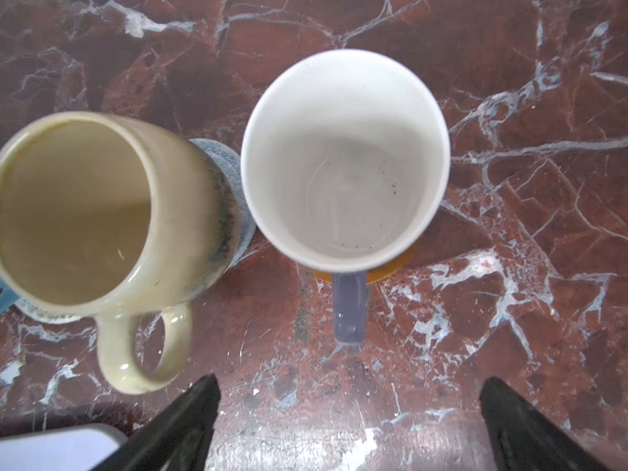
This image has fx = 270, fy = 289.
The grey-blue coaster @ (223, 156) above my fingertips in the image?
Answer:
Yes.
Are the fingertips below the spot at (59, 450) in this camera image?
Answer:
No.
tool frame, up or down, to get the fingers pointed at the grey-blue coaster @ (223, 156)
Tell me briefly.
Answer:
The gripper should go up.
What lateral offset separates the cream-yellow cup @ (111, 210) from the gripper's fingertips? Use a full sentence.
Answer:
Measured left/right from the fingertips, the cream-yellow cup @ (111, 210) sits 14.7cm left.
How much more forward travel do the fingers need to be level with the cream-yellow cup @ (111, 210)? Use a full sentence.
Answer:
The forward distance from the fingertips along the tool axis to the cream-yellow cup @ (111, 210) is 9.9cm.
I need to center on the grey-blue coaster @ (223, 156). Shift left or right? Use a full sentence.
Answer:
The side of the gripper that the grey-blue coaster @ (223, 156) is on is the left.
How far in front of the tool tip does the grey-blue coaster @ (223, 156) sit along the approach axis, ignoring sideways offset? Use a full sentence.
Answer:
For the fingertips to be even with the grey-blue coaster @ (223, 156), the arm must advance 15.3cm.
